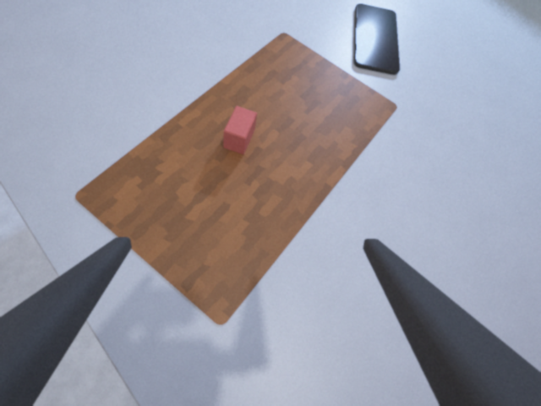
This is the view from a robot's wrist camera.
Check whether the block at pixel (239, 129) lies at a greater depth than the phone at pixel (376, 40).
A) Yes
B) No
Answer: B
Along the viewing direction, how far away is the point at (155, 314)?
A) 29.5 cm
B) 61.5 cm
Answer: A
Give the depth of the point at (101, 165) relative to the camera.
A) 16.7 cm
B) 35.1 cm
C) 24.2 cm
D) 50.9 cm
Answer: B
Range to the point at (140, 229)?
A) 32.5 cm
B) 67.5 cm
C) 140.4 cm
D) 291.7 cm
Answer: A
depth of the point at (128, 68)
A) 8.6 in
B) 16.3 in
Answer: B
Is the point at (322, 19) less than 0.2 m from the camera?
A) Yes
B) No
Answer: B
